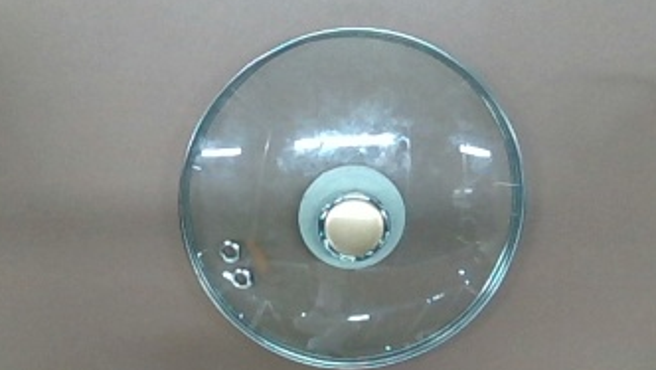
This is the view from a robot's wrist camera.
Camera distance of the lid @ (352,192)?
It's 49.2 cm away.
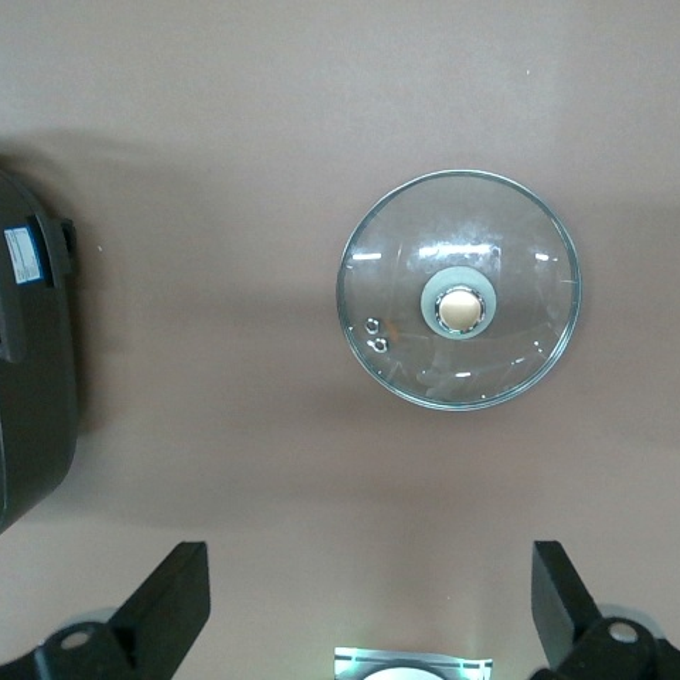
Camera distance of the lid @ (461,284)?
It's 50.1 cm away.
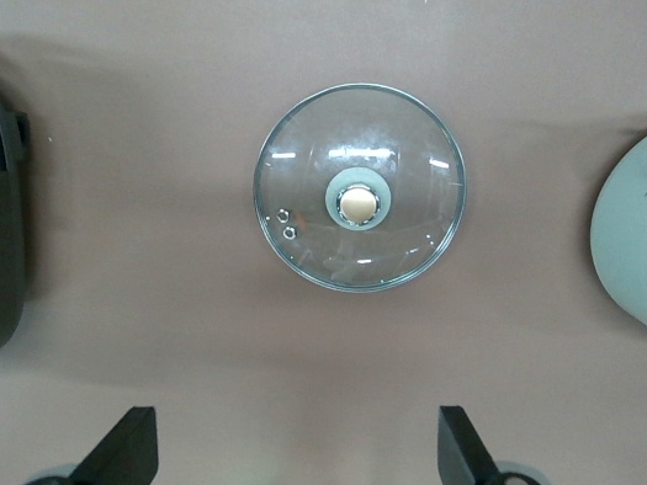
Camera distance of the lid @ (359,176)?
It's 50.9 cm away.
